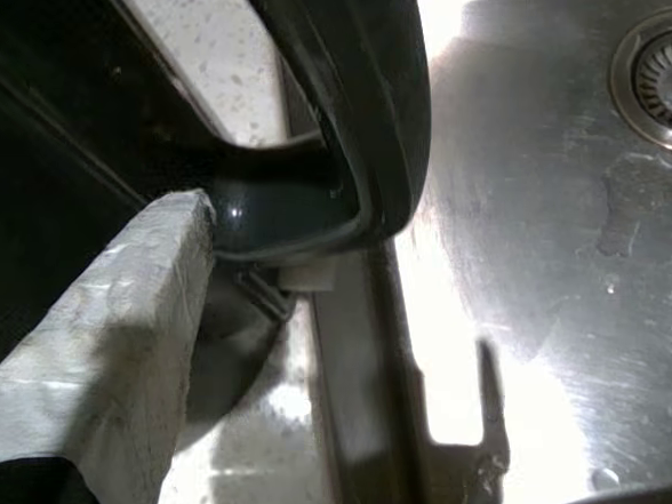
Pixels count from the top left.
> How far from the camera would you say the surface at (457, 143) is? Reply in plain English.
Approximately 525 mm.
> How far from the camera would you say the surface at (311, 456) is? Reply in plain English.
Approximately 260 mm.
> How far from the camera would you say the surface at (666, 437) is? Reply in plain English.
Approximately 446 mm.
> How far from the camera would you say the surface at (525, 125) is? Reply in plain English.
Approximately 520 mm.
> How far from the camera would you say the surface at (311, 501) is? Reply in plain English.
Approximately 257 mm.
